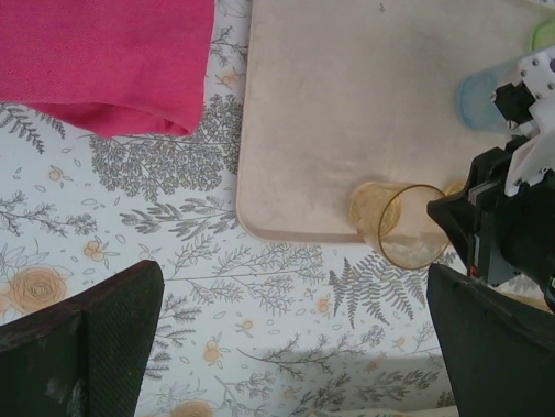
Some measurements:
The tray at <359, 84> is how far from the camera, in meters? About 0.410 m.
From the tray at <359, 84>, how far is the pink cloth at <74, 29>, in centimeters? About 24.6 cm.
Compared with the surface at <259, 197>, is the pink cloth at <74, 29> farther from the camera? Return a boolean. False
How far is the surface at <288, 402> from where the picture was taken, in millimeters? About 432 mm.
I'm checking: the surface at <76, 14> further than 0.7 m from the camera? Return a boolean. False
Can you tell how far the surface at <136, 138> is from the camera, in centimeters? About 35.6 cm.
